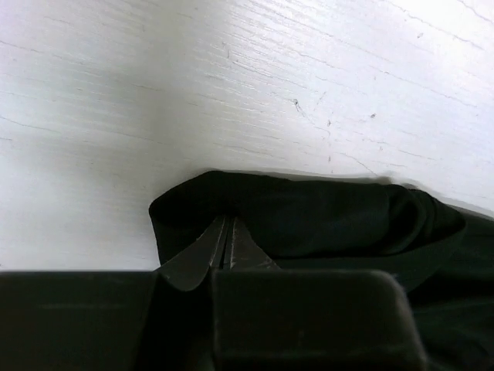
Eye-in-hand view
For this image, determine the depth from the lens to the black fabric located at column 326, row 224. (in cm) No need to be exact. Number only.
15
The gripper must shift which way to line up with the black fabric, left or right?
right
